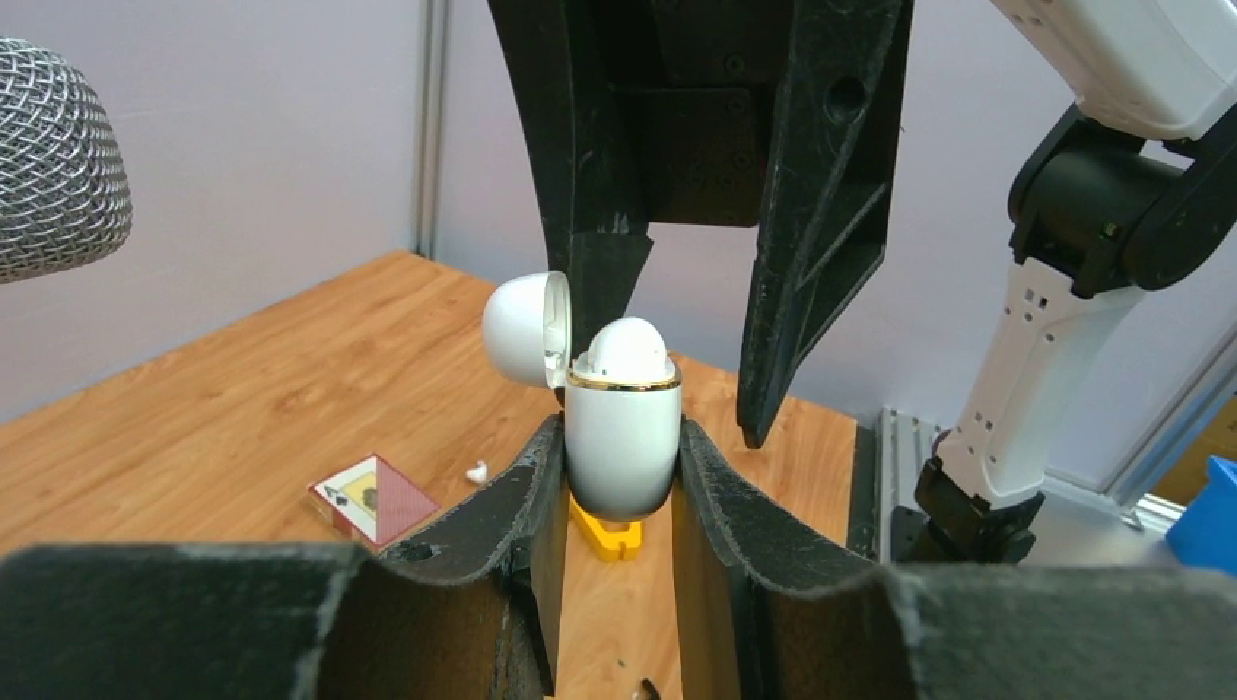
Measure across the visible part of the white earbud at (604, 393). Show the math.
True size ≈ 4.8 cm
Opposite edges: (532, 276), (666, 495)
Size in the image = √((666 − 532)² + (495 − 276)²) = 257 px
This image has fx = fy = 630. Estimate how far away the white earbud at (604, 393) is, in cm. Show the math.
Distance from the camera = focal length × true size / size in the image = 630 × 4.8 / 257 = 11.8 cm
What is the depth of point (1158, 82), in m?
0.299
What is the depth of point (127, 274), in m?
0.584
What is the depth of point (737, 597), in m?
0.069
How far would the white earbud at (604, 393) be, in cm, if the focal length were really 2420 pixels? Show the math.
Distance from the camera = focal length × true size / size in the image = 2420 × 4.8 / 257 = 45.2 cm
